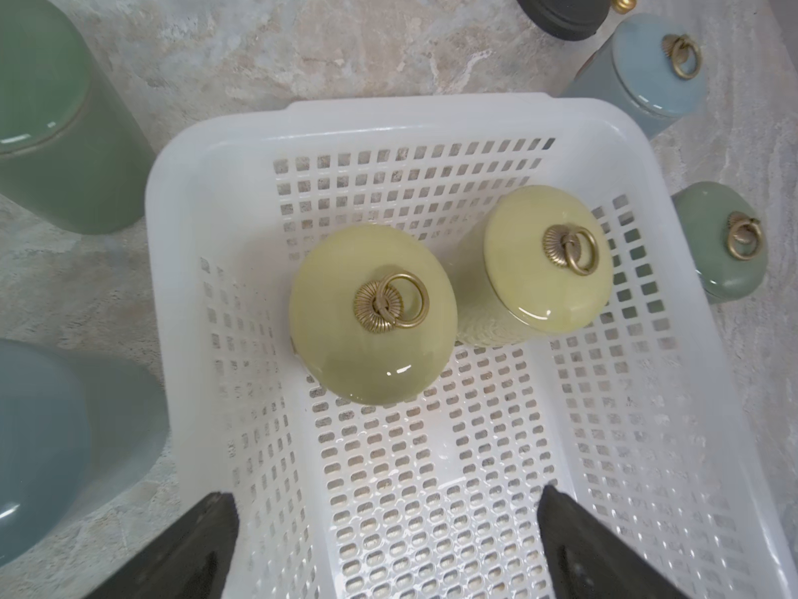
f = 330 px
> Hey, quick one: is the green canister at pixel (720,221) or the white perforated basket at pixel (388,500) closer to the gripper's fingertips?
The white perforated basket
> Which side should the grey-blue tea canister at pixel (644,71) be moved toward, right or left in this photo, to come in line with the gripper?
Left
> Moving the grey-blue tea canister at pixel (644,71) toward the white perforated basket at pixel (388,500): up or down, as seen in the picture?
Down
